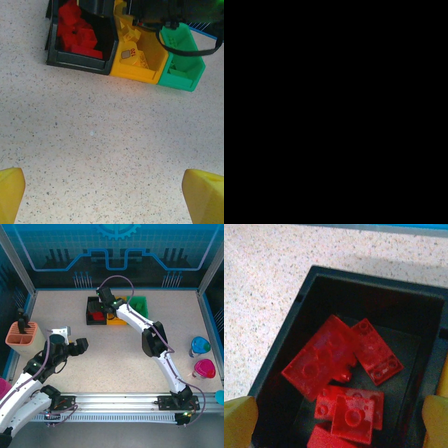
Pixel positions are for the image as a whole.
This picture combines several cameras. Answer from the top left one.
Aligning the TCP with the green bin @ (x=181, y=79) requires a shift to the right.
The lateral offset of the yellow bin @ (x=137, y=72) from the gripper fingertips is 7.0 cm to the right.
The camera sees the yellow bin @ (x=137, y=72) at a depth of 37.7 cm.
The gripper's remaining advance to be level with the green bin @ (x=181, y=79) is 35.3 cm.
